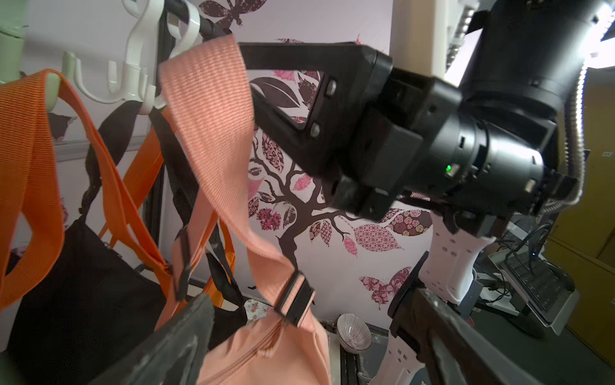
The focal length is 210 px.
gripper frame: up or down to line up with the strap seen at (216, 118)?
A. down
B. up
B
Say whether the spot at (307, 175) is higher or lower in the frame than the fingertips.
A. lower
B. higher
B
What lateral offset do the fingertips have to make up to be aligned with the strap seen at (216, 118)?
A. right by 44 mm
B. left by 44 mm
B
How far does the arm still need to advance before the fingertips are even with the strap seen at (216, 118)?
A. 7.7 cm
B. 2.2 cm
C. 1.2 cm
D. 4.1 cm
D
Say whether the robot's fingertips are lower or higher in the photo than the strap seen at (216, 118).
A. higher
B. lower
B
